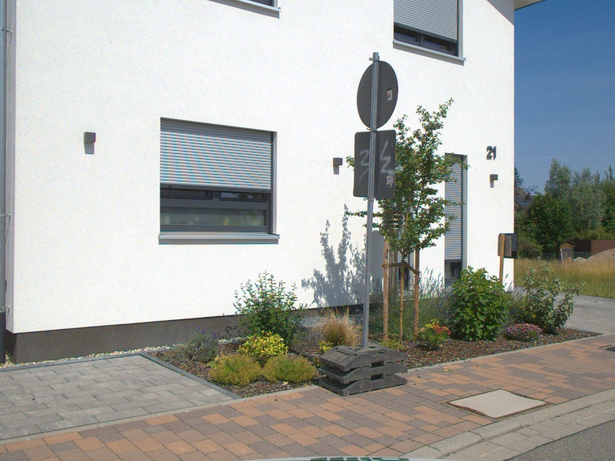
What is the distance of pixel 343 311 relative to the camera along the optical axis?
912 centimetres

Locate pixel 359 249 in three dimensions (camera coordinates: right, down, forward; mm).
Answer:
(788, 277, 9442)

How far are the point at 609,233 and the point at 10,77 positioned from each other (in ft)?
216

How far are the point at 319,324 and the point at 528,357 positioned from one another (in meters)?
2.54

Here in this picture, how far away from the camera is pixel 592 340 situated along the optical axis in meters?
8.32

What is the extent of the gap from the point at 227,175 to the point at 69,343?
276 centimetres

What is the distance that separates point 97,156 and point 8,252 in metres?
1.37

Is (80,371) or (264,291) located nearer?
(80,371)

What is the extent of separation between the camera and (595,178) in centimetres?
6846

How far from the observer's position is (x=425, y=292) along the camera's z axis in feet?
29.9

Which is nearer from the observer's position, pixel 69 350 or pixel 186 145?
pixel 69 350

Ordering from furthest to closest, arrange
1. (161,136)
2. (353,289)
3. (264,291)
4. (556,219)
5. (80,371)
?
(556,219) > (353,289) > (264,291) > (161,136) > (80,371)

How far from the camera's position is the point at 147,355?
277 inches

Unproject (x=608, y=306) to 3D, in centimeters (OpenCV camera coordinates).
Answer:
(577, 139, 1171)

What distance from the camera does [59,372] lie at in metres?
6.26

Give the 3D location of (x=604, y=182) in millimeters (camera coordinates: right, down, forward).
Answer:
(32730, -5018, 67367)

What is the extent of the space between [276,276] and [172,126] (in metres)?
2.35

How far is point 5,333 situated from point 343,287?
14.9ft

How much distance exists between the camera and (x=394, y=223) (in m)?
8.20

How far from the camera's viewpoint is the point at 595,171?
68979 millimetres

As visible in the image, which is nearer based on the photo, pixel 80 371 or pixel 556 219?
pixel 80 371

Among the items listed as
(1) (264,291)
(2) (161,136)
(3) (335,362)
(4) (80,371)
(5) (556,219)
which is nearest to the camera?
(3) (335,362)

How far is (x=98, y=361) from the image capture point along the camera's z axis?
690 centimetres
